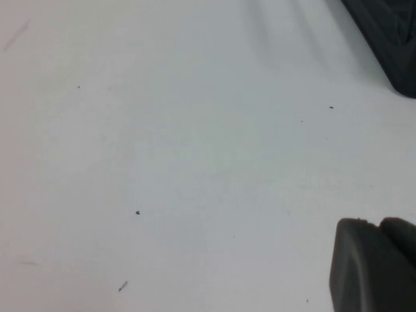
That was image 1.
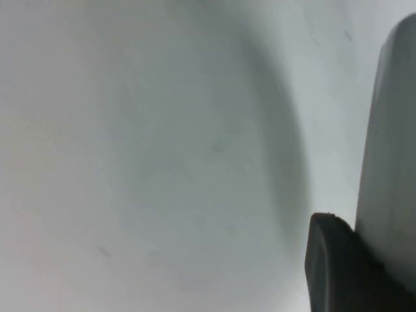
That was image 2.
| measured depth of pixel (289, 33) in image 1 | 38.3cm |
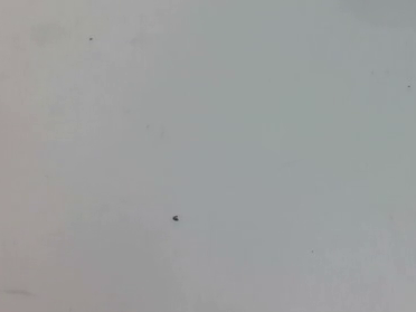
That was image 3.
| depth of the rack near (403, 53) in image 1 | 30.1cm |
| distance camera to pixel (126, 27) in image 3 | 36.1cm |
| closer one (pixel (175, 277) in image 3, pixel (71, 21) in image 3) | pixel (175, 277) in image 3 |
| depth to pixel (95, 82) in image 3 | 32.7cm |
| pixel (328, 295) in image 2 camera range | 7.0cm |
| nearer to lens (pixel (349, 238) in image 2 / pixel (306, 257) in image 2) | pixel (349, 238) in image 2 |
